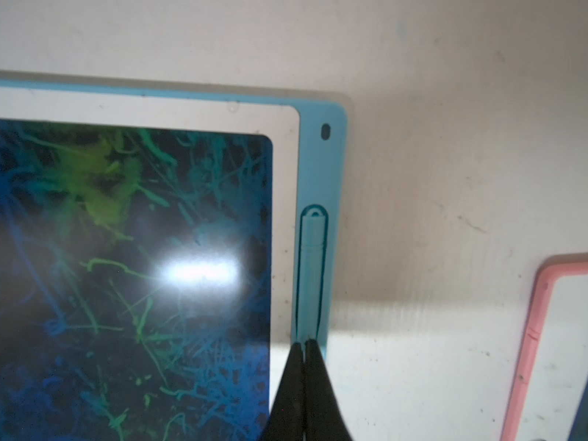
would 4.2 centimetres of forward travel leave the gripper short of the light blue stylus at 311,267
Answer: no
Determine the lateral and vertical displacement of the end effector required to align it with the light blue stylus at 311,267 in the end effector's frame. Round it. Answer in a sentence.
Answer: You'd go 1 centimetre to the right and 3 centimetres up.
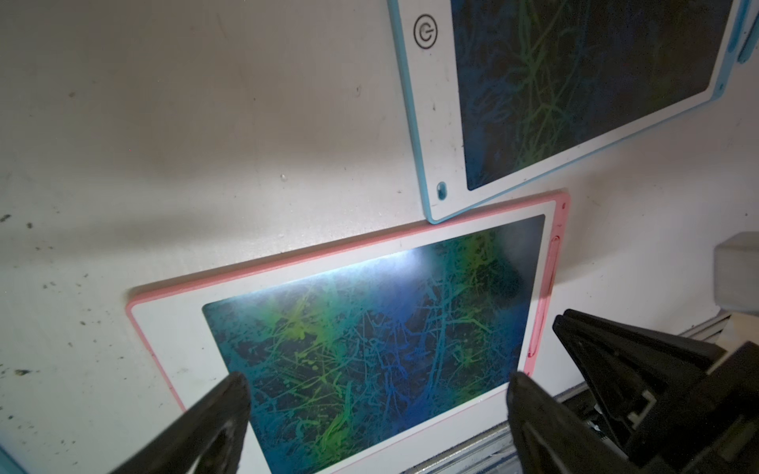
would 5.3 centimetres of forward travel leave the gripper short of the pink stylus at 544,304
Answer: yes
